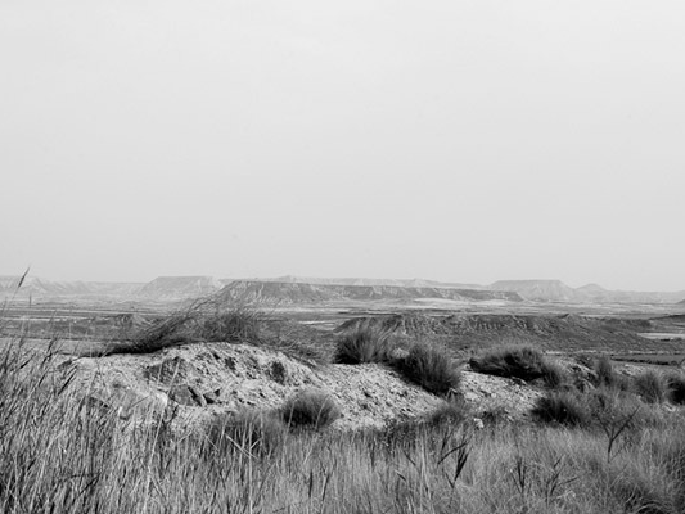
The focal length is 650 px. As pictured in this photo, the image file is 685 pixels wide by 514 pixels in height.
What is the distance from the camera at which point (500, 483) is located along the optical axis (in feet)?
16.9

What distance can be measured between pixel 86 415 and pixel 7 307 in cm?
114

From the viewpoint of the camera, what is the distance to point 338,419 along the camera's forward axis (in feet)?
33.4

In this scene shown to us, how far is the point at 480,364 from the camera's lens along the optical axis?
1641 centimetres

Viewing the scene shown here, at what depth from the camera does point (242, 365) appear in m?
10.8

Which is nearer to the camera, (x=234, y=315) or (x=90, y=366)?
(x=90, y=366)

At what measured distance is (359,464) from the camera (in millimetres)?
5705

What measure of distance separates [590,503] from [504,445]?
2584 millimetres

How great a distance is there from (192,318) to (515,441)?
20.0 feet

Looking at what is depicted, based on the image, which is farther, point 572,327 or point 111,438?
point 572,327

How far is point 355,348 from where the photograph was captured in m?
14.2

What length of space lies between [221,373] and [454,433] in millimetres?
4071

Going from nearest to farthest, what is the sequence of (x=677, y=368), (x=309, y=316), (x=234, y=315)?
1. (x=234, y=315)
2. (x=677, y=368)
3. (x=309, y=316)

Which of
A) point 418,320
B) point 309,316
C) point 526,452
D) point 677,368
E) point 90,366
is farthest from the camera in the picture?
point 309,316

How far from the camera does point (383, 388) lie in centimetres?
1226

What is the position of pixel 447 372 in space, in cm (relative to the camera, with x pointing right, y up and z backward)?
(216, -236, -1326)

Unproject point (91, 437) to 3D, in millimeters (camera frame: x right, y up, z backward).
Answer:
(-1280, -923, -3324)

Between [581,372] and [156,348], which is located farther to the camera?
[581,372]

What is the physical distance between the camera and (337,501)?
4356 mm

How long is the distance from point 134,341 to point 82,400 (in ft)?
23.6

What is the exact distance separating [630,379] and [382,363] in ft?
23.5

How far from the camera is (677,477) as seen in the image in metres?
6.51

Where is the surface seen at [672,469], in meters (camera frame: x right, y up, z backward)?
(3.38, -2.17, -6.59)
